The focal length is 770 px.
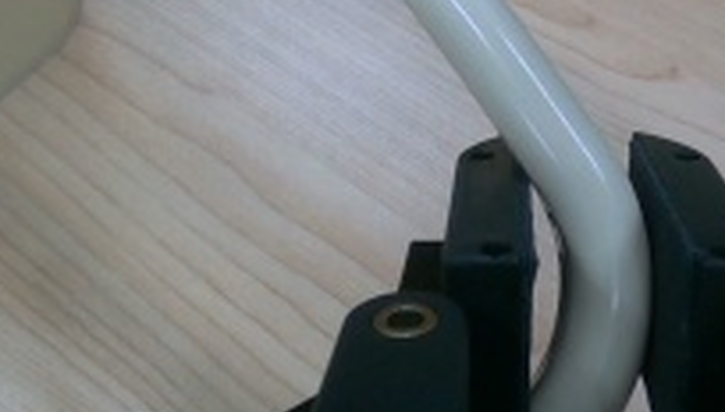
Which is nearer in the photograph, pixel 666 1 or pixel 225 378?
pixel 225 378

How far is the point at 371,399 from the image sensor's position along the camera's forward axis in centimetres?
6.4

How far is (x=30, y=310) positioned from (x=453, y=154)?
12.7cm

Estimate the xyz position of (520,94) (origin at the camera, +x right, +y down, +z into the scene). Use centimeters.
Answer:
(1.8, -1.3, 8.6)

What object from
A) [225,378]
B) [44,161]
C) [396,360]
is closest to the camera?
[396,360]

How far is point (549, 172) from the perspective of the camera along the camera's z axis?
0.286ft

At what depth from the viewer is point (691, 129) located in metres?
0.24

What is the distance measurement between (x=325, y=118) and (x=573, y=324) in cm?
16.8

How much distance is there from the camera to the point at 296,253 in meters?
0.23

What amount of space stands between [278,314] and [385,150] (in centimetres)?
5.8

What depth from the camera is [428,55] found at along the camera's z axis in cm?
25.3

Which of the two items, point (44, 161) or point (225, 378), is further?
point (44, 161)

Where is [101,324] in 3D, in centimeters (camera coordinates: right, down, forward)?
(-7.0, 3.2, 23.0)

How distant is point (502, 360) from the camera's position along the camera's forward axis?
0.255 feet

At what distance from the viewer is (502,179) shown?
3.67 inches

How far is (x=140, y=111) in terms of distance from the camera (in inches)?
9.92

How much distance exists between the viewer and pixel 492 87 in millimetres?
87

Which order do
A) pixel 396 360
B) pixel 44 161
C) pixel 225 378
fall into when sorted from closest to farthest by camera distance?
pixel 396 360 < pixel 225 378 < pixel 44 161

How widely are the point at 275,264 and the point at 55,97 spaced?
0.09 metres

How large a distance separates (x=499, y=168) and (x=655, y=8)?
0.19 metres

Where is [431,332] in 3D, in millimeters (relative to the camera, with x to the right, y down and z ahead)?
(7, 12, 72)

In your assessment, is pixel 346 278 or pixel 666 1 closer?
pixel 346 278

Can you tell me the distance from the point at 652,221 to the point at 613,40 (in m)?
0.18
